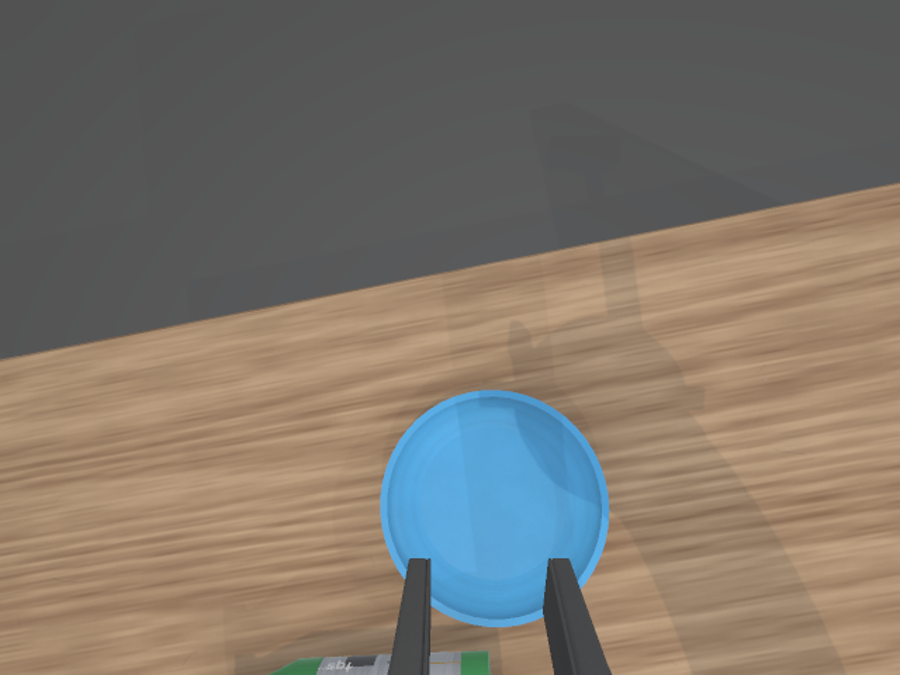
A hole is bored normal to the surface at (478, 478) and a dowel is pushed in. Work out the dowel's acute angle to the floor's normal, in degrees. 0
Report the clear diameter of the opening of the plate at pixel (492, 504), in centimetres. 13.0
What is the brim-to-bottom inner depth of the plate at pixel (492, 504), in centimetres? 1.3
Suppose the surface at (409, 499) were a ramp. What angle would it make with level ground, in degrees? 21
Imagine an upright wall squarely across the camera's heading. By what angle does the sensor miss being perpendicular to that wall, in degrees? 12
